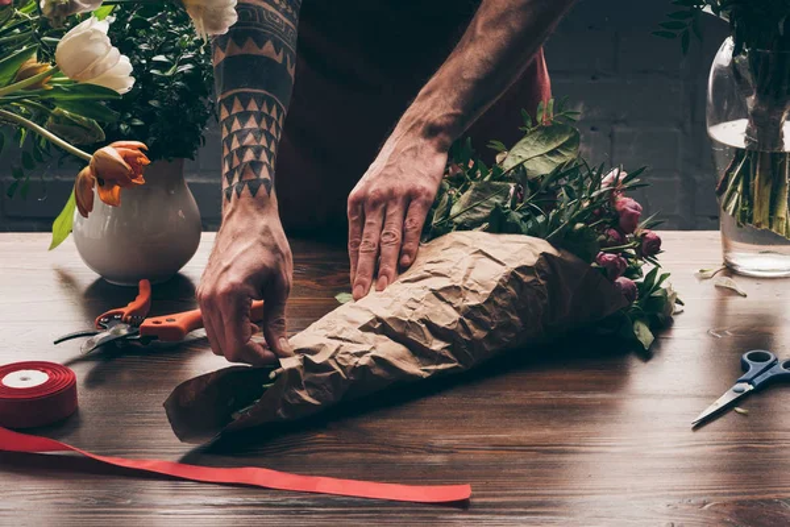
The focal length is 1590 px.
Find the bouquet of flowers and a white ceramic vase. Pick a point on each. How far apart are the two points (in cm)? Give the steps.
Bouquet of flowers: at (469, 287), depth ≈ 148.6 cm
White ceramic vase: at (142, 229), depth ≈ 168.4 cm
Difference in the image plane ≈ 34.1 cm
Depth difference = 168.4 - 148.6 = 19.8 cm
Distance = √(difference in the image plane² + depth difference²) = √(34.1² + 19.8²) = 39.4 cm
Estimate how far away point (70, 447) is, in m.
1.32
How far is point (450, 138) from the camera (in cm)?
169.9
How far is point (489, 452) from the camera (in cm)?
133.6
